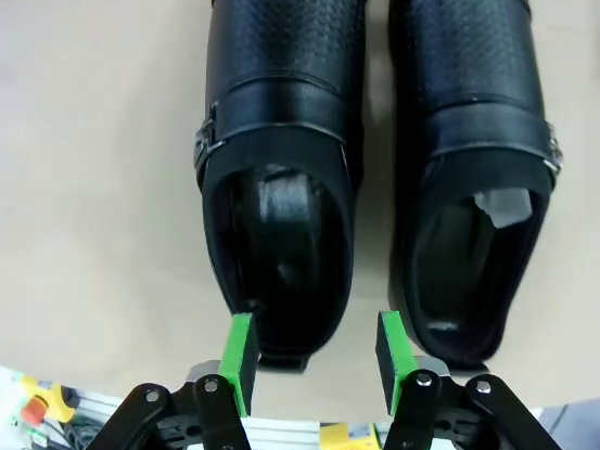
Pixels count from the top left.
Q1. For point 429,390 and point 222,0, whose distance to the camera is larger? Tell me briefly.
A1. Comparing point 222,0 and point 429,390, the more distant object is point 222,0.

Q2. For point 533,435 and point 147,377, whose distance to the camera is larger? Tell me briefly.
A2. Comparing point 147,377 and point 533,435, the more distant object is point 147,377.

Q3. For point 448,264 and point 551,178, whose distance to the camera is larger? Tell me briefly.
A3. Comparing point 551,178 and point 448,264, the more distant object is point 448,264.

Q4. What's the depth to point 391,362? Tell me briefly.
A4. The distance between the lens and point 391,362 is 0.116 m.

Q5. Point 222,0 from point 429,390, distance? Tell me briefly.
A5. The Euclidean distance from point 222,0 to point 429,390 measures 0.193 m.

